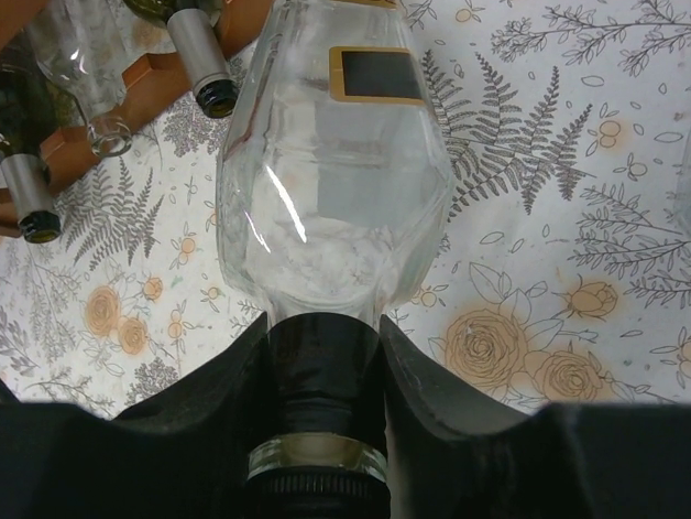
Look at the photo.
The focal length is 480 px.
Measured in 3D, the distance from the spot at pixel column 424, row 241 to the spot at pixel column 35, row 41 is 14.2in.
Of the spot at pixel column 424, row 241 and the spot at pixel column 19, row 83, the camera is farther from the spot at pixel column 19, row 83.
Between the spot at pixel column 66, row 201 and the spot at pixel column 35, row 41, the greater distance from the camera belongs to the spot at pixel column 66, row 201.
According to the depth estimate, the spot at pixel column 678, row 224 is 8.6in from the camera.
